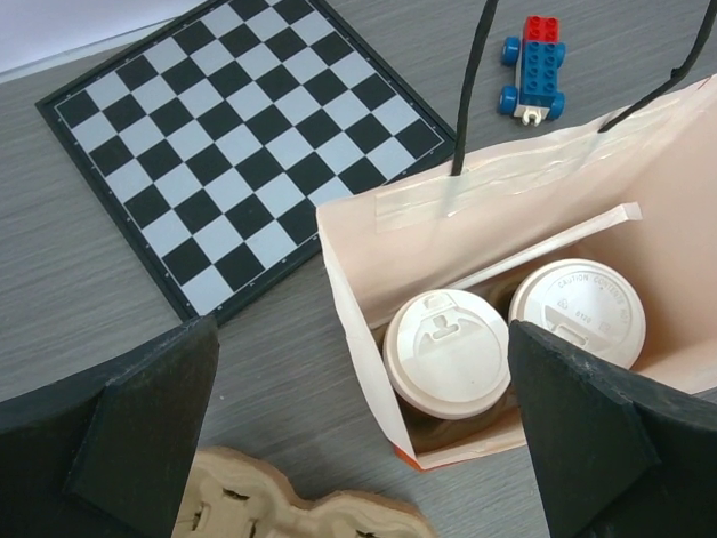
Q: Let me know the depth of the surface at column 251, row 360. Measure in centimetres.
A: 44.7 cm
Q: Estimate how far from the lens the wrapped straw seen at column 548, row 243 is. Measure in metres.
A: 0.347 m
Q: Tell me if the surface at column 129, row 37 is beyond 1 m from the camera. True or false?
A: False
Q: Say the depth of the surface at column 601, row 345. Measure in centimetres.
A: 32.3 cm
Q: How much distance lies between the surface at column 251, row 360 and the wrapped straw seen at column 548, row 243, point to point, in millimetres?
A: 271 mm
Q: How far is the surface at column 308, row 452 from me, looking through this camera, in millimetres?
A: 421 mm
